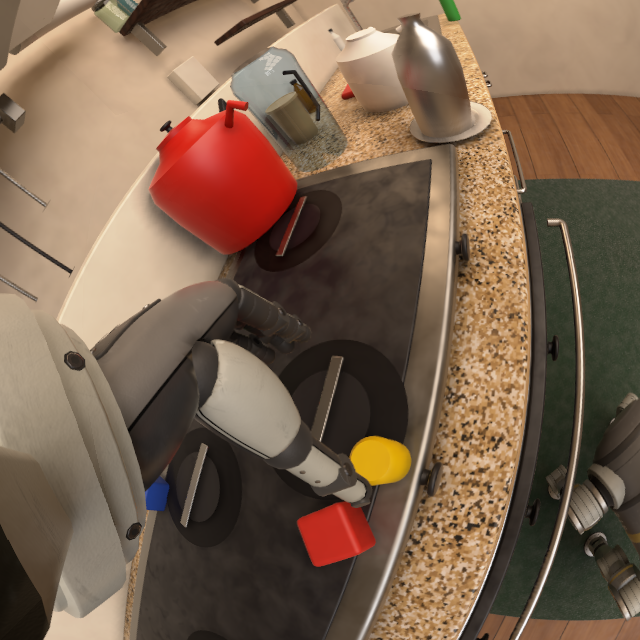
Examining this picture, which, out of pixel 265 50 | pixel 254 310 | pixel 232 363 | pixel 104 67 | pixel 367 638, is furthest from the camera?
pixel 104 67

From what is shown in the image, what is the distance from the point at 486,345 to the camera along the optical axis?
0.996ft

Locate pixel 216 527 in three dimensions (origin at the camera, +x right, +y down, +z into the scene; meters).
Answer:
(-0.142, 0.286, 0.331)

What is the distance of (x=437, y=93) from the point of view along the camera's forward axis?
387 mm

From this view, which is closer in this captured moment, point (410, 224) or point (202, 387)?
point (202, 387)

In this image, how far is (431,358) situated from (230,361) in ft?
0.879

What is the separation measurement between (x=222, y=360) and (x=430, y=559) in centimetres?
31.4

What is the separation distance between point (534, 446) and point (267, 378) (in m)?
0.432

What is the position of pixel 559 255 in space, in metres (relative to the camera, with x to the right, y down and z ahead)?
(1.112, -0.300, 1.075)

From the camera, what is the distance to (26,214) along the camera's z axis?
567 mm

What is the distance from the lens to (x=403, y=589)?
0.223 metres

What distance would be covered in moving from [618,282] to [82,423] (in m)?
1.591

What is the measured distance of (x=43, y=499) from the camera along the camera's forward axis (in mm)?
16

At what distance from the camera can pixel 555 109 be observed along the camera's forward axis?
137.6cm

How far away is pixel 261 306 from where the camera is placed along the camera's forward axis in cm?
13.3

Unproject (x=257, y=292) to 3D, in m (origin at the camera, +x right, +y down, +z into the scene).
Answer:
(-0.105, -0.046, 0.499)

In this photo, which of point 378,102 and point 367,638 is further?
point 378,102

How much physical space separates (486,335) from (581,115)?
2452mm

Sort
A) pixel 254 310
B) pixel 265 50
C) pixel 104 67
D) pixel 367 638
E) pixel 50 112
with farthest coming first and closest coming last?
pixel 104 67 → pixel 50 112 → pixel 265 50 → pixel 367 638 → pixel 254 310

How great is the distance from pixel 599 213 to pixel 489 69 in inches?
60.28

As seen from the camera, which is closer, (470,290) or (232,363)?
(232,363)

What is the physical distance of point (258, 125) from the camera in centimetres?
72.3

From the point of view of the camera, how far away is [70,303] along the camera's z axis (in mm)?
391
